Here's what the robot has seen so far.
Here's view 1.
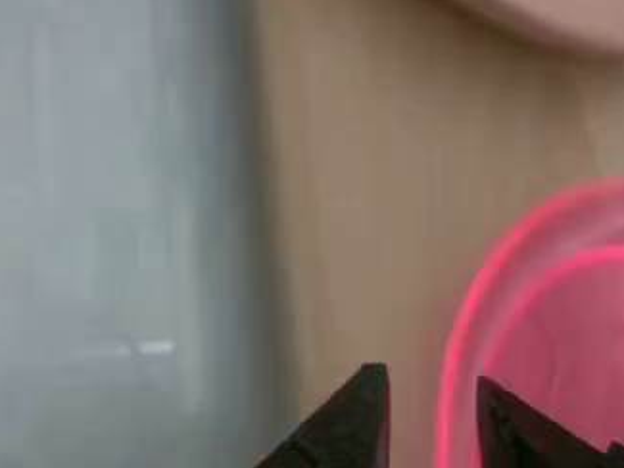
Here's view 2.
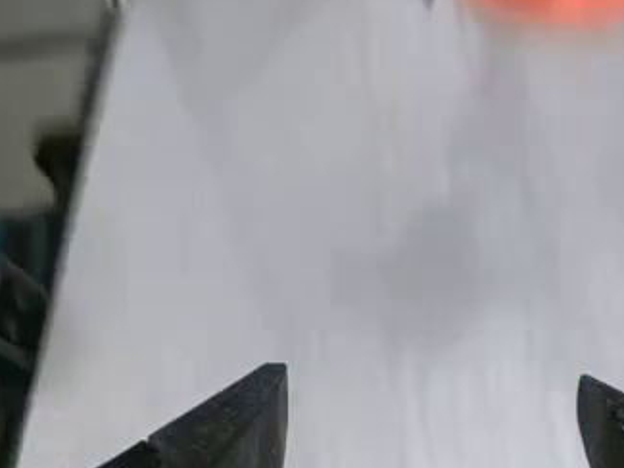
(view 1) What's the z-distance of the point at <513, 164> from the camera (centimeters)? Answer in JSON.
{"answer_cm": 17.6}
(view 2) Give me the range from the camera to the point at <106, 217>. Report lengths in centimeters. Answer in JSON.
{"answer_cm": 38.6}
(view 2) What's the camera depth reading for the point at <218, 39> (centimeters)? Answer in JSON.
{"answer_cm": 47.3}
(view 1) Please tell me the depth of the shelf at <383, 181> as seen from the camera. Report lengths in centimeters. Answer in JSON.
{"answer_cm": 16.2}
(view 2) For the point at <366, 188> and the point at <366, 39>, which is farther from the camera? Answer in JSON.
{"answer": "point at <366, 39>"}
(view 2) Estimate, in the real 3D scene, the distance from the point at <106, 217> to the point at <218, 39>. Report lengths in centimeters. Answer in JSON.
{"answer_cm": 16.7}
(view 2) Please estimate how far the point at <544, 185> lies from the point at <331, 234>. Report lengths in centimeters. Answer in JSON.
{"answer_cm": 12.4}
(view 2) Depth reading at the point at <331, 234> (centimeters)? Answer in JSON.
{"answer_cm": 35.2}
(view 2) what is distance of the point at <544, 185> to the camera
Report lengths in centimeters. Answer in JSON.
{"answer_cm": 34.7}
